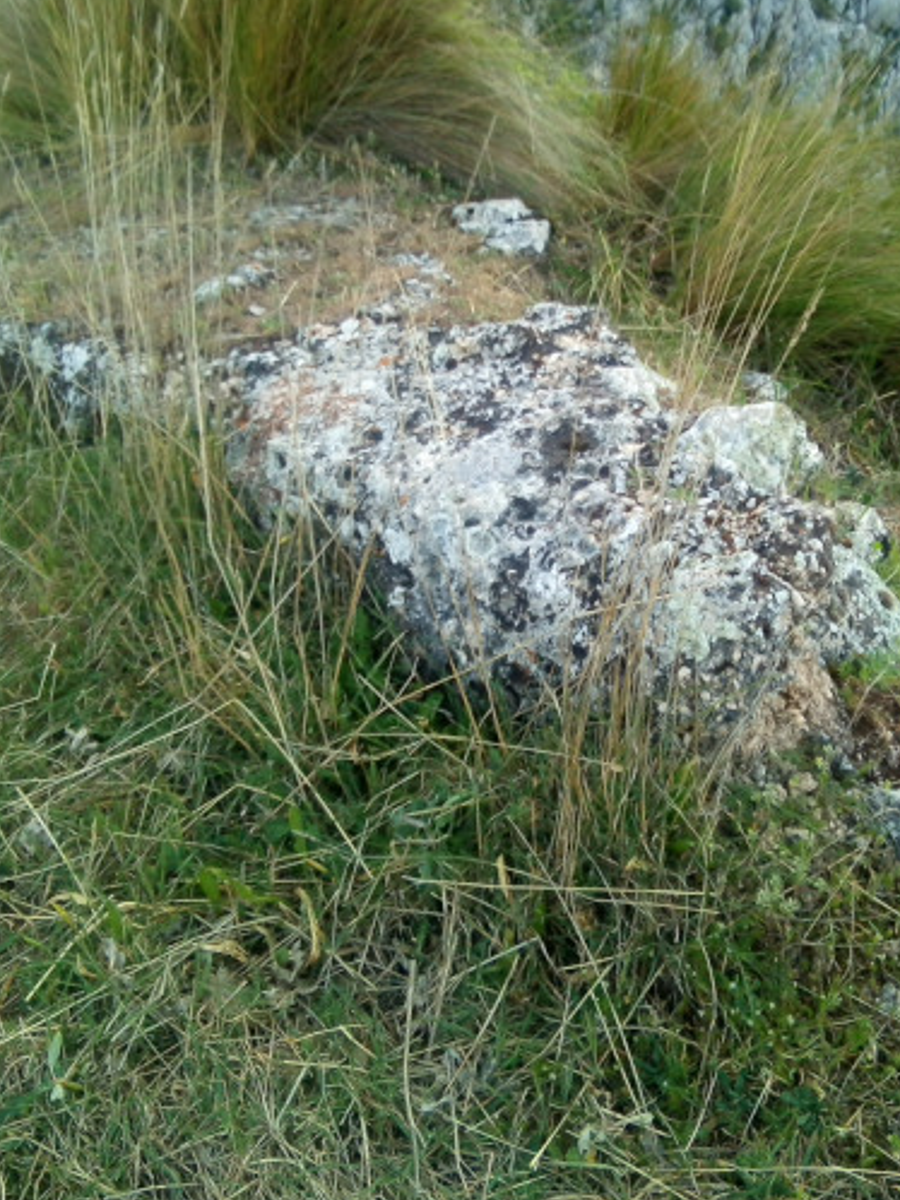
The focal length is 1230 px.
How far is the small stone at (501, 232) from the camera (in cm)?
306.8
